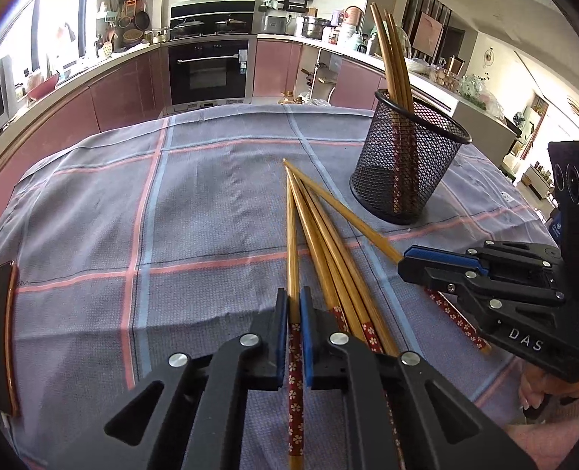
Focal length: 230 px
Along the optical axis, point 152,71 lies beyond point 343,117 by 105.4 centimetres.
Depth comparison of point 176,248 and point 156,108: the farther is point 156,108.
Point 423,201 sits 18.2 centimetres from the camera.
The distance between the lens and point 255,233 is 16.6 centimetres.
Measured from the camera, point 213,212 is 17.2 centimetres away.
